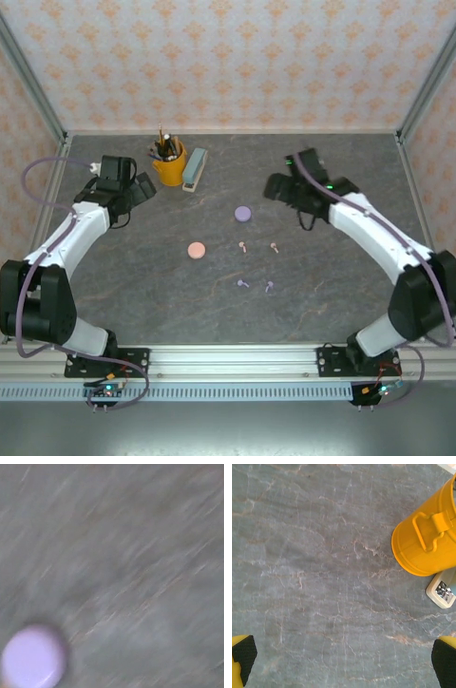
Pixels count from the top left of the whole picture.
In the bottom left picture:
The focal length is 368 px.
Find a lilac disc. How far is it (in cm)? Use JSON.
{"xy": [32, 660], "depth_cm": 26.3}
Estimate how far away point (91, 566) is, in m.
0.282
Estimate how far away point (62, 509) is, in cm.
29.8
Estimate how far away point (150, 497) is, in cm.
27.5
